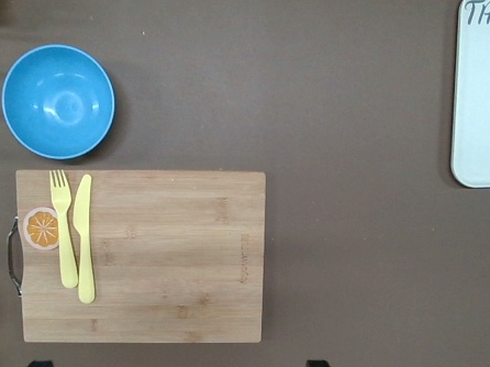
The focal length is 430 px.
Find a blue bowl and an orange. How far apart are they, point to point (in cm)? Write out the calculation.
Blue bowl: at (56, 93), depth: about 54.4 cm
Orange: at (42, 220), depth: about 56.0 cm
Gap across the image: about 16.4 cm
Depth gap = 56.0 - 54.4 = 1.6 cm
Total distance = sqrt(gap across the image^2 + depth gap^2) = sqrt(16.4^2 + 1.6^2) = 16.5 cm
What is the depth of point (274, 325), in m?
0.605
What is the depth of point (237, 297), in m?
0.584
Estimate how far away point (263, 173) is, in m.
0.575
